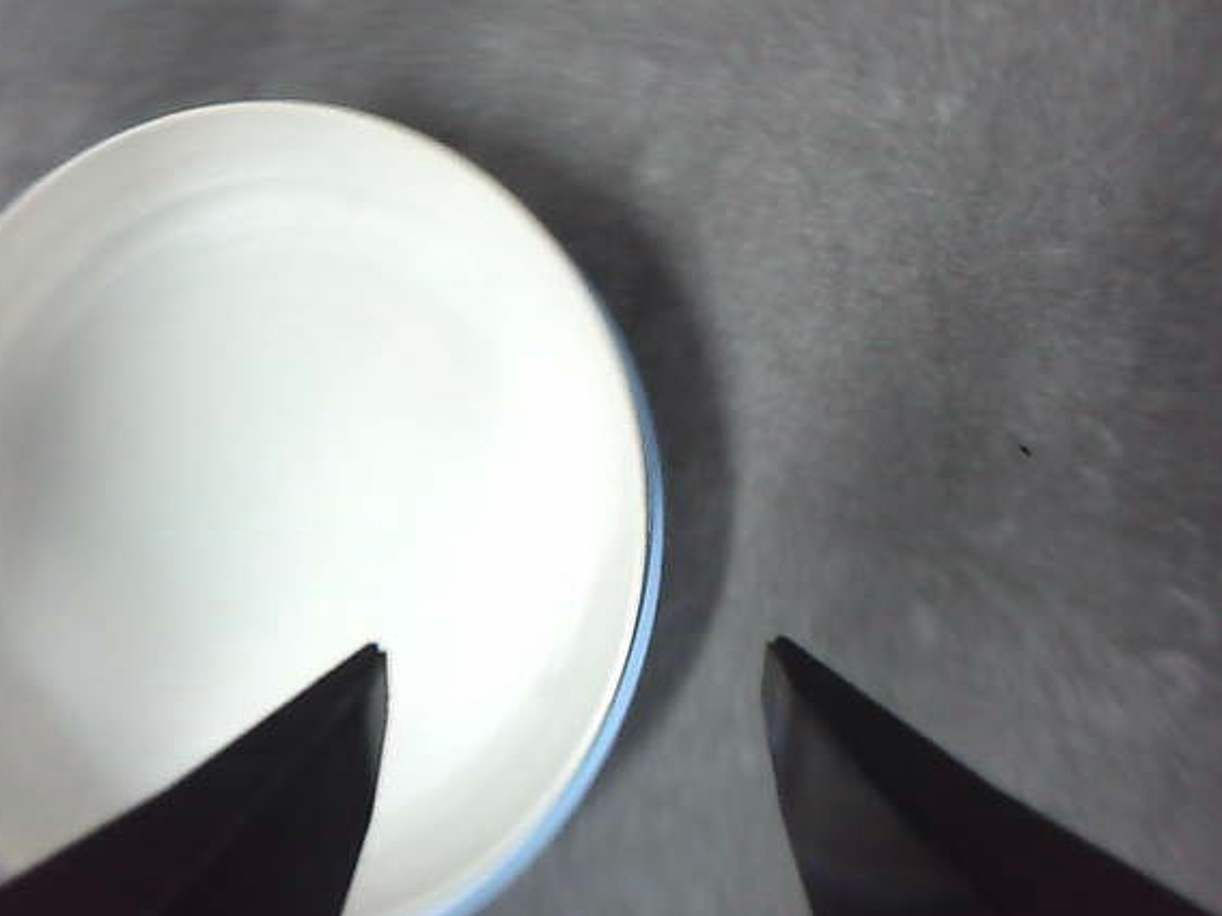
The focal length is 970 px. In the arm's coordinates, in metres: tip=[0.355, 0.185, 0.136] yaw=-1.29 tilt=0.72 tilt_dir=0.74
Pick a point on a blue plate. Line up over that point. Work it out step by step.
Blue plate: at (643, 554)
Where the gripper would land: (741, 690)
Gap right in the picture: about -0.013 m
Gap up in the picture: about 0.026 m
Picture right, in the arm's axes = (cos(yaw), sin(yaw)) = (cos(-1.29), sin(-1.29)) = (0.277, -0.961)
Picture up, in the arm's axes = (-sin(yaw), cos(yaw)) = (0.961, 0.277)
Move = gap right * picture right + gap up * picture up = -0.013 * (0.277, -0.961) + 0.026 * (0.961, 0.277) = (0.021, 0.020) m
Target = tip + move = (0.355, 0.185) + (0.021, 0.020) = (0.376, 0.205) m
Length of the move = sqrt(0.021^2 + 0.020^2) = 0.029 m
Already lined up (within 0.02 m)? 0.029 >= 0.02, so no
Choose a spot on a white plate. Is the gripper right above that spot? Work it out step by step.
White plate: at (253, 509)
Where the gripper would land: (741, 690)
Gap right in the picture: about -0.123 m
Gap up in the picture: about 0.044 m
Picture right, in the arm's axes = (cos(yaw), sin(yaw)) = (cos(-1.29), sin(-1.29)) = (0.277, -0.961)
Picture up, in the arm's axes = (-sin(yaw), cos(yaw)) = (0.961, 0.277)
Move = gap right * picture right + gap up * picture up = -0.123 * (0.277, -0.961) + 0.044 * (0.961, 0.277) = (0.008, 0.130) m
Target = tip + move = (0.355, 0.185) + (0.008, 0.130) = (0.363, 0.315) m
Length of the move = sqrt(0.008^2 + 0.130^2) = 0.130 m
Lined up (within 0.02 m)? 0.130 >= 0.02, so no
